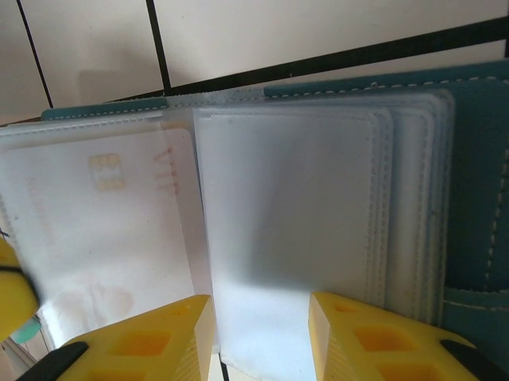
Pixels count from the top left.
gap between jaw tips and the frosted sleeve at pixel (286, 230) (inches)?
About 1 inch from the frosted sleeve at pixel (286, 230).

